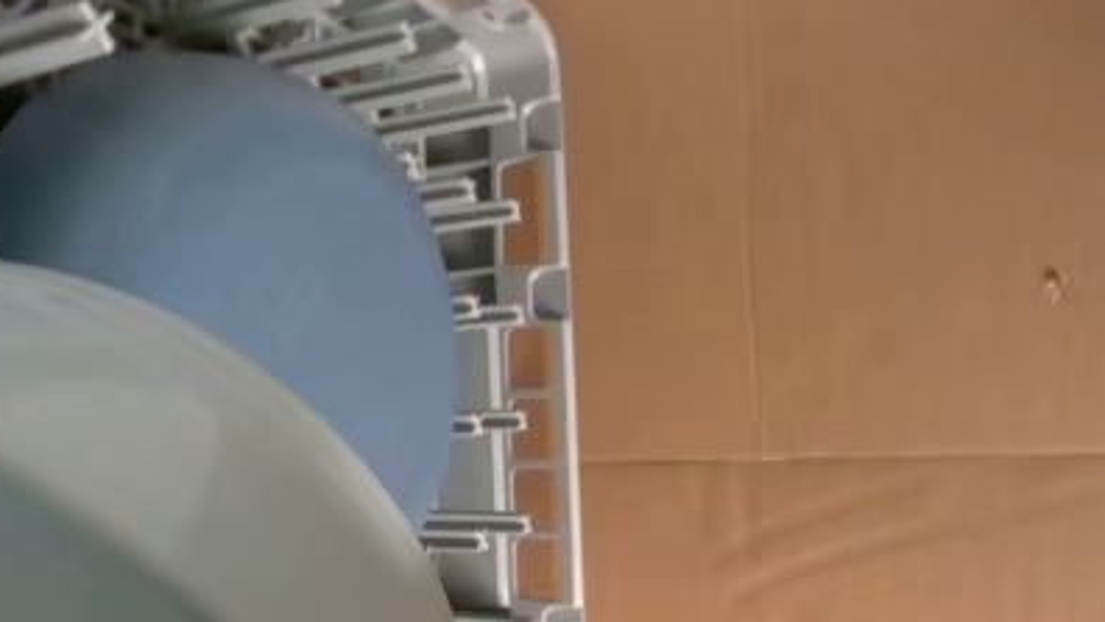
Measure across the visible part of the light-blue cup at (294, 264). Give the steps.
Physical size ≈ 16.0 cm
Opposite edges: (29, 106), (453, 358)
Size in pixels = √((453 - 29)² + (358 - 106)²) = 493 px
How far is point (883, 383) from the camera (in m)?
0.640
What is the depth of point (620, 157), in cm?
72.3
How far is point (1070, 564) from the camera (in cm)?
59.2
